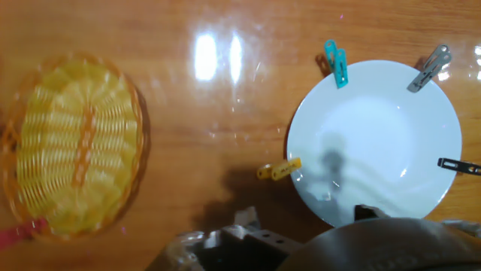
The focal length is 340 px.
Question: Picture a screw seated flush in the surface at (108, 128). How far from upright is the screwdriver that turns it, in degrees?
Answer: 5°.

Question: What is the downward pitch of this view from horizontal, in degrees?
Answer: 86°.

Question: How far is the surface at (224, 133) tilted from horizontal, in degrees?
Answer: 0°.

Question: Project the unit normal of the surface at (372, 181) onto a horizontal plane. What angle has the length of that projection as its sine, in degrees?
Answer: 11°.

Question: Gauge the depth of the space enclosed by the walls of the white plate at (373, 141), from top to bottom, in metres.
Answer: 0.030 m.

